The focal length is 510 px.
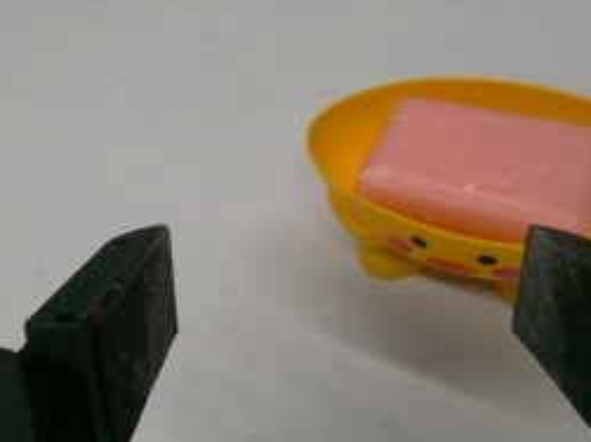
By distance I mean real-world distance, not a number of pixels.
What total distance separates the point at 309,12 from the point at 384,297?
0.747ft

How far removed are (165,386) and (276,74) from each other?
0.650ft

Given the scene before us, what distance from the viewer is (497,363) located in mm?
182

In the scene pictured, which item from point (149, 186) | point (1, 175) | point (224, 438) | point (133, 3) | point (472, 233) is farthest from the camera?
point (133, 3)

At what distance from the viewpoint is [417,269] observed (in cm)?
21.1

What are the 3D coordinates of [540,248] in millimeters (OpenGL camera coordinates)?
(43, -5, -90)

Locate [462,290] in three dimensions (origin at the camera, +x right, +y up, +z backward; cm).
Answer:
(6.7, -2.8, -20.3)

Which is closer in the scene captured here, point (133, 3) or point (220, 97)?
point (220, 97)

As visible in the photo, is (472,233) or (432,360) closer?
(472,233)

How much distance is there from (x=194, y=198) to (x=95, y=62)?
171 mm

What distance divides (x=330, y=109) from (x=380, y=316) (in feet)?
0.276

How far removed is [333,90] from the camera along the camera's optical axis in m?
0.297

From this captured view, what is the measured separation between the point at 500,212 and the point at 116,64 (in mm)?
296

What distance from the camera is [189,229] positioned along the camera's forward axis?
9.90 inches

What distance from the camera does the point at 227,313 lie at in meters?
0.217

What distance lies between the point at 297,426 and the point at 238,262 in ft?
0.263

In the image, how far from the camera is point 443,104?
7.44 inches

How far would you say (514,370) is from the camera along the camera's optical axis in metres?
0.180

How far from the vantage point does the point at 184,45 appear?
35.8 cm

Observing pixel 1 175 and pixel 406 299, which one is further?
pixel 1 175

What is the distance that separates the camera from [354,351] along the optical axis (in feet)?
0.642

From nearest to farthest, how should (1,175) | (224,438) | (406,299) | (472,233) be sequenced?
(472,233)
(224,438)
(406,299)
(1,175)

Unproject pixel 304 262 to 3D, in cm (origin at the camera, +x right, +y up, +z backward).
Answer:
(0.4, -1.8, -22.6)
